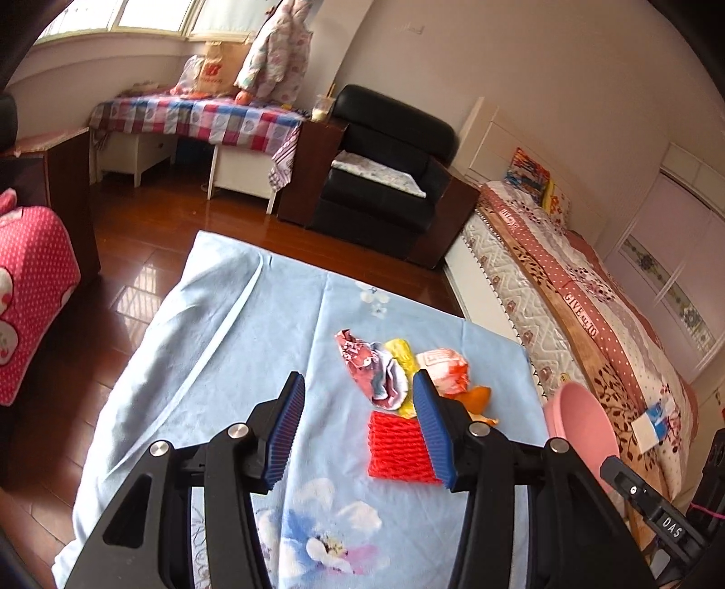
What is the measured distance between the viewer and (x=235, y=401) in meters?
0.218

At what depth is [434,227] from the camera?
4.468 ft

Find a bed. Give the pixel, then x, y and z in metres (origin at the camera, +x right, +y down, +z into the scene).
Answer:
[589, 290], at (0.825, -0.062, 0.756)

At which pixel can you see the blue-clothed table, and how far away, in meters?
(227,363), 0.238 meters

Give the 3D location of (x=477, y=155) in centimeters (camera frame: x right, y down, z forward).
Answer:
(80.3, -105.0, 159.7)

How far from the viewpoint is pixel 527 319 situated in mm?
862

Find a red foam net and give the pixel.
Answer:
(394,449)

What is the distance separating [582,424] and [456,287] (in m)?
1.051

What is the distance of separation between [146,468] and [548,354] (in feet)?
3.136

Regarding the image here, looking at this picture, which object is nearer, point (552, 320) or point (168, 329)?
point (168, 329)

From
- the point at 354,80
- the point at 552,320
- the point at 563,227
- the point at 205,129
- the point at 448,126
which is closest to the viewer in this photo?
the point at 552,320

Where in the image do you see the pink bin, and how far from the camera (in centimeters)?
(585, 435), 37.8 centimeters

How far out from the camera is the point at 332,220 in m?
1.321

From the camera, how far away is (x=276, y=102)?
1284mm

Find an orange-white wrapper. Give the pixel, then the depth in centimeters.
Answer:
(444, 367), 27.8 centimeters

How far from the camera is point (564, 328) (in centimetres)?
69.1

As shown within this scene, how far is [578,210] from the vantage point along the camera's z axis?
5.904 feet

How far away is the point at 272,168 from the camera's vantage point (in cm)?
114.1

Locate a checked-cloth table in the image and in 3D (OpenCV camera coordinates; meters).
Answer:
(195,118), at (-0.787, -0.901, 0.926)

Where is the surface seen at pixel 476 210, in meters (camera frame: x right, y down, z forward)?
(0.599, -0.499, 1.293)

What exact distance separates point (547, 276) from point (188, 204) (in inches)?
65.98

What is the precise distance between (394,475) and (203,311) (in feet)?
0.797

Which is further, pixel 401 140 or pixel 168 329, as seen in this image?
pixel 401 140
